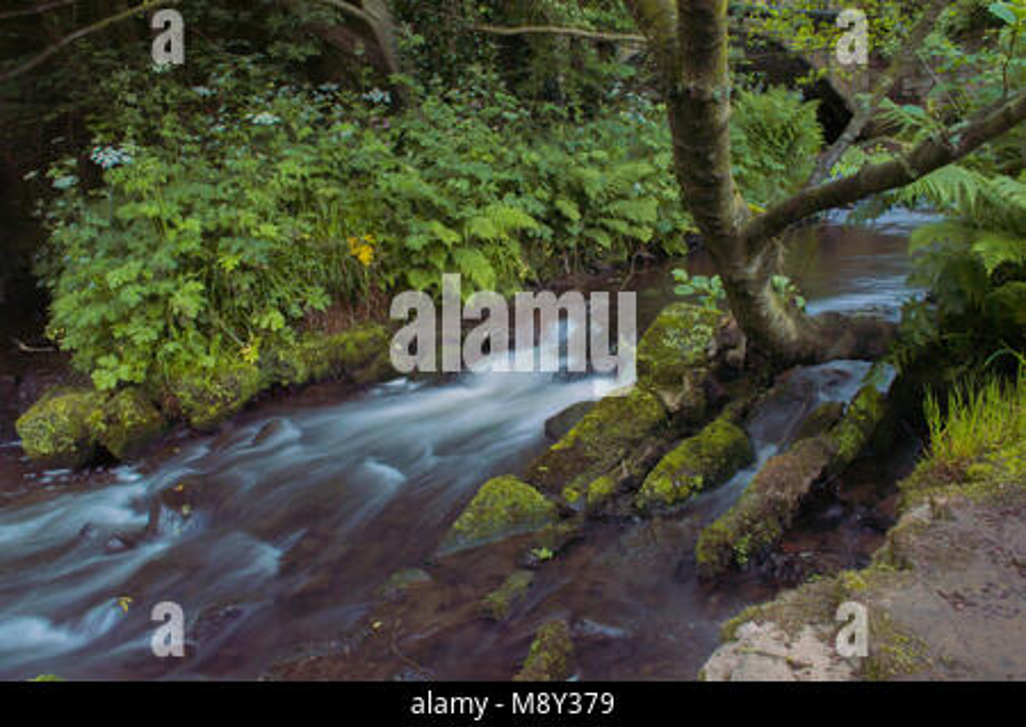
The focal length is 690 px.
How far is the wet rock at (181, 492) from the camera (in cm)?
505.9
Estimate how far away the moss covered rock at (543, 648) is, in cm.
297.9
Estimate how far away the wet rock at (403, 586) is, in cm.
377.9
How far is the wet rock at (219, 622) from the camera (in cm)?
376.2
